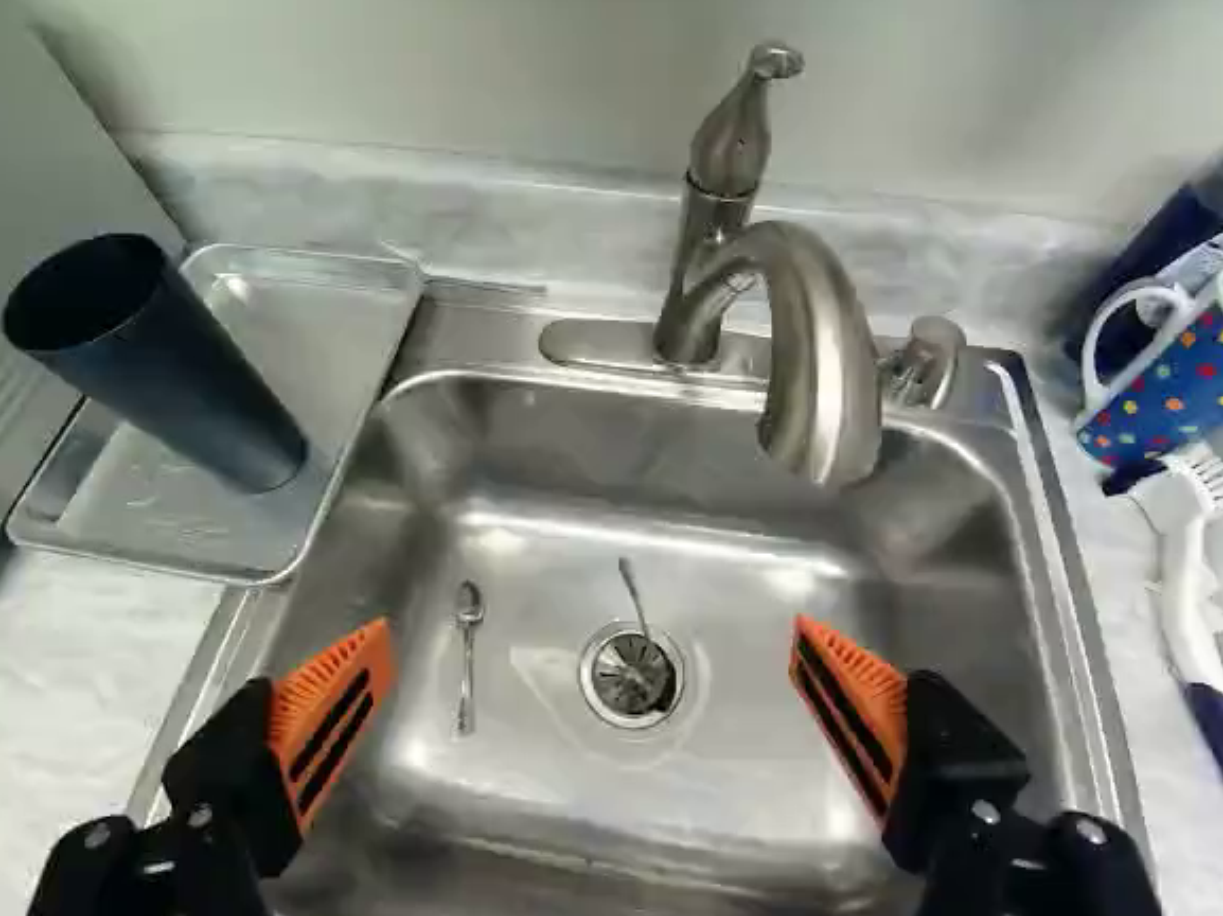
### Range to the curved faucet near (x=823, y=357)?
I'd estimate 0.206 metres.

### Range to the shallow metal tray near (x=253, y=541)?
I'd estimate 0.381 metres.

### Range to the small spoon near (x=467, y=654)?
I'd estimate 0.554 metres.

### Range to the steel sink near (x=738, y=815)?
I'd estimate 0.490 metres.

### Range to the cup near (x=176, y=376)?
I'd estimate 0.288 metres.

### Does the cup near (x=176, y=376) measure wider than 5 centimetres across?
yes

